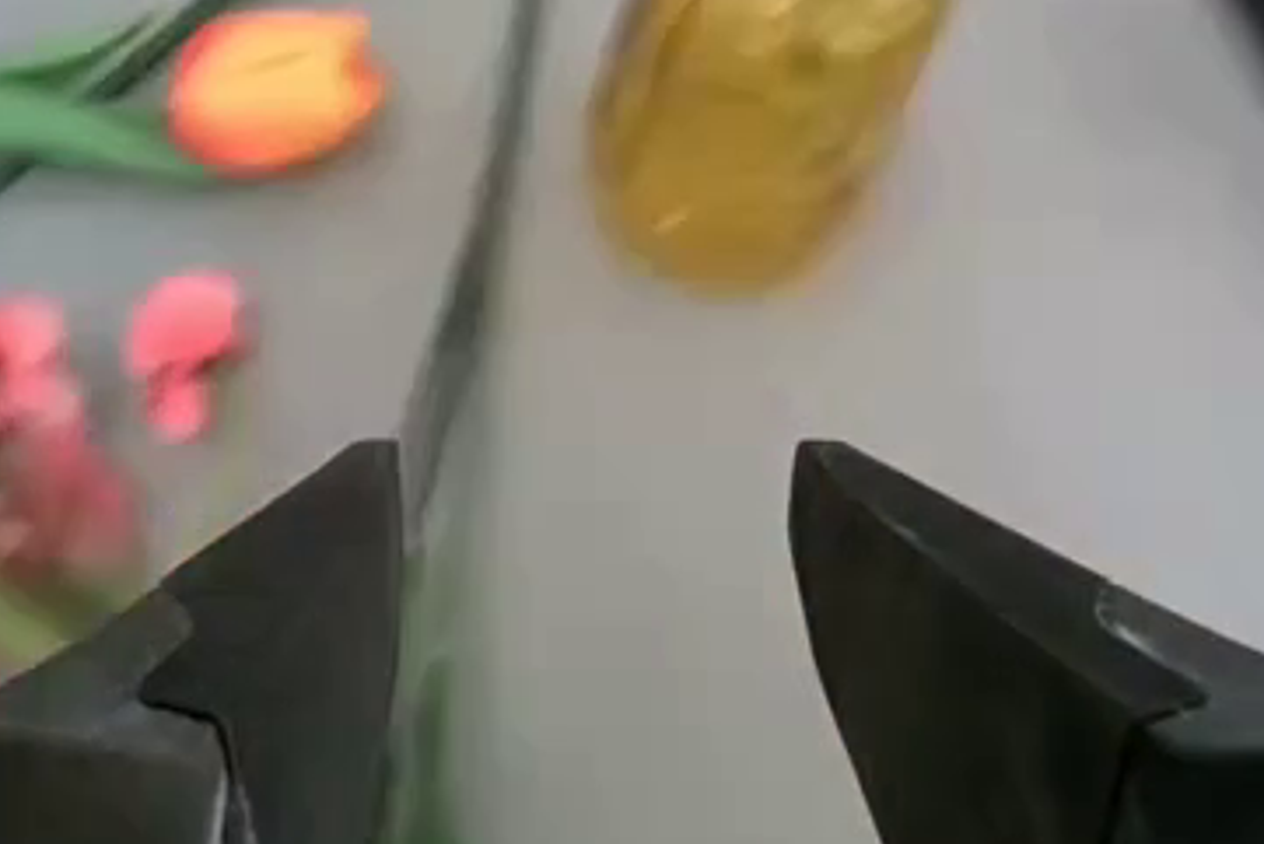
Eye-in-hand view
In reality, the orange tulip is 1.9 inches wide.
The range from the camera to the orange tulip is 9.9 inches.
